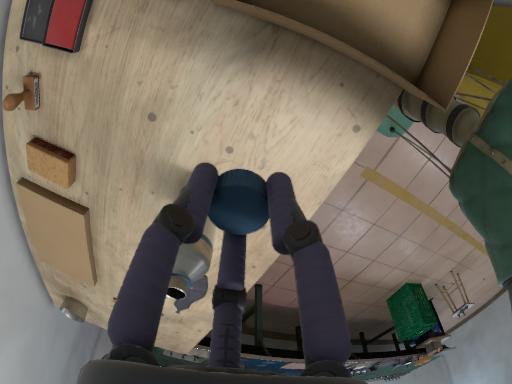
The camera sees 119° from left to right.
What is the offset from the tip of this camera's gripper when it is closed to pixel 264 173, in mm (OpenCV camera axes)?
(22, -36, 241)

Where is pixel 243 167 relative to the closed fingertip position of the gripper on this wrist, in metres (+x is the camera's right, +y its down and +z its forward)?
(-0.010, -0.045, 0.235)

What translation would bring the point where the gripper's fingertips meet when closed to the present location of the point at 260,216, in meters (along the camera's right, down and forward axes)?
(0.011, 0.005, -0.002)

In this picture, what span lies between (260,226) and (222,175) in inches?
1.34

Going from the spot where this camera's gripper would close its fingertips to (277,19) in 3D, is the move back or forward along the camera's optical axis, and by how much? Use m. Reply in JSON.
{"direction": "forward", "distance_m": 0.069}

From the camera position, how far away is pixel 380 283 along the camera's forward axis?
2153 mm

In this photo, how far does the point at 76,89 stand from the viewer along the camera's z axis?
281 mm

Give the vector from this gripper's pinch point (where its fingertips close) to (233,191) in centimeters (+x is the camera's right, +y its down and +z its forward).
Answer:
(-0.2, -0.8, -1.1)

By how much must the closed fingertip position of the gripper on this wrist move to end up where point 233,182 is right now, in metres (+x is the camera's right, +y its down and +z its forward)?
(-0.002, -0.013, -0.011)

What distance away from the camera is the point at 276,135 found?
33.5 centimetres

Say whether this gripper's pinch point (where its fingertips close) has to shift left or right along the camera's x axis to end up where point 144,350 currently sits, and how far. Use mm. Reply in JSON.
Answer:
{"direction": "left", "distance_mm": 18}

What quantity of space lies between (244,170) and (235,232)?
0.114 feet

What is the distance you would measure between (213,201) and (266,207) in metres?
0.03

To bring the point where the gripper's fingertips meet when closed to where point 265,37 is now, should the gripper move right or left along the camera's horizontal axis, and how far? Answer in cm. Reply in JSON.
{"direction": "right", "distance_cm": 2.0}

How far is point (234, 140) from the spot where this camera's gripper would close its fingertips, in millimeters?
226

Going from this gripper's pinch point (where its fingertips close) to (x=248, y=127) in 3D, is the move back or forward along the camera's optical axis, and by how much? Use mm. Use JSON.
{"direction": "forward", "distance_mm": 199}

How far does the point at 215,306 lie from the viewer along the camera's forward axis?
0.11m

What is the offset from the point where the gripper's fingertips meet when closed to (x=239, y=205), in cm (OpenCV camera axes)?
(0.1, -0.1, -0.6)

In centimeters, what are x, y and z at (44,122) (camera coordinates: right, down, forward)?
(-37.0, -12.2, 30.5)

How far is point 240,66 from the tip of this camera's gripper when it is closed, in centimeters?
22.3
